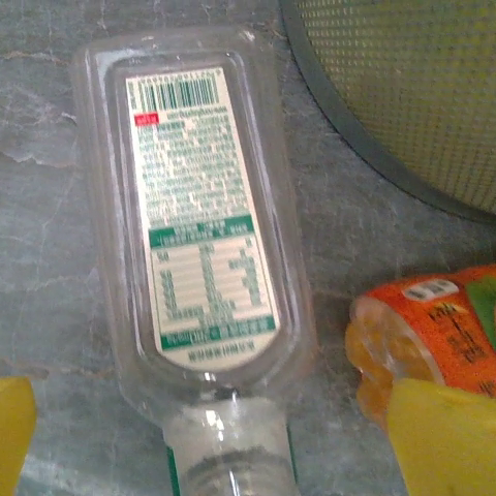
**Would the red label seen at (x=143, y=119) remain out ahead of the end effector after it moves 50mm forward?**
no

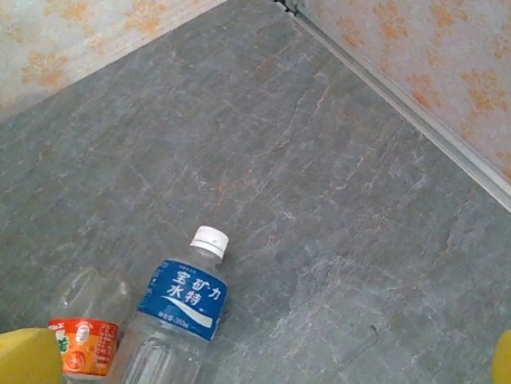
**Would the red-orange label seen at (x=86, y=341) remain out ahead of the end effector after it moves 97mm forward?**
yes

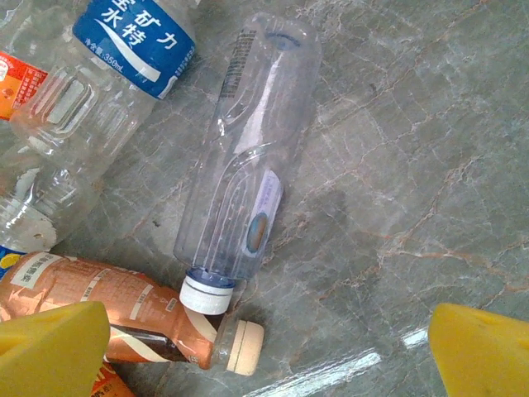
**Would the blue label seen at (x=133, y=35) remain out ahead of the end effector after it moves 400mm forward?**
no

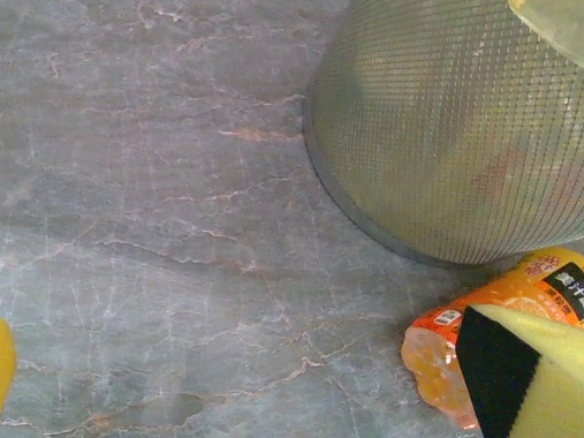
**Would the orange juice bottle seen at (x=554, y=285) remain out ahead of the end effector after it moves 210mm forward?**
no

